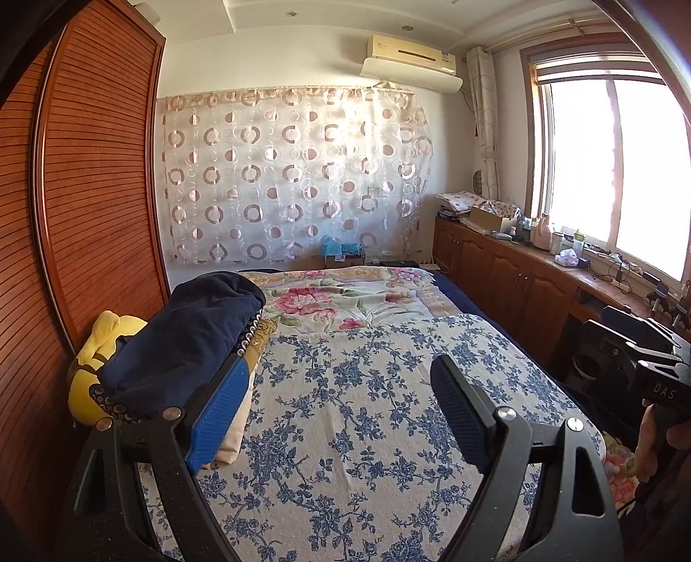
1. Estimate how far pixel (494,235) lies from the blue-flowered bedspread at (346,415) in the physical scene. Give it in centimeters.
172 cm.
